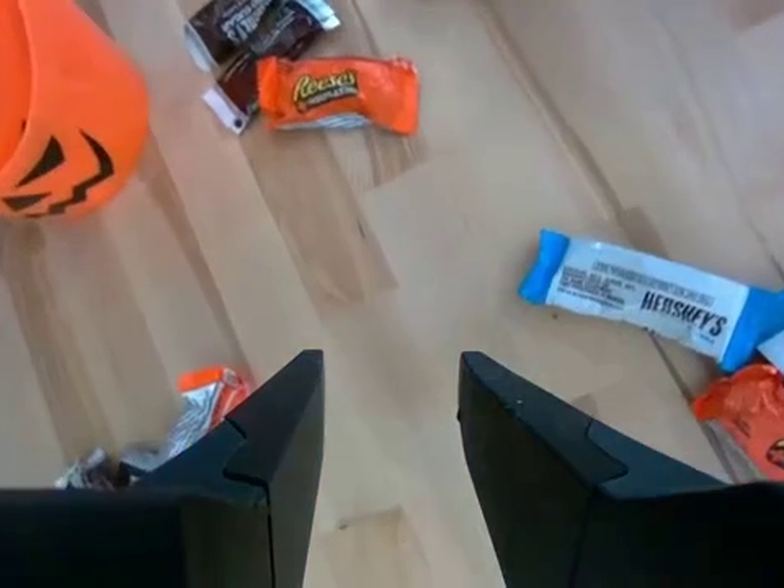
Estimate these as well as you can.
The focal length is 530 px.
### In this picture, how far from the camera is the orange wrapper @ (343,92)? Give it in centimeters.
25.1

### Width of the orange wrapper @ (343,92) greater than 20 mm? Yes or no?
Yes.

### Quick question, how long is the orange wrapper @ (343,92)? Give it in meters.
0.078

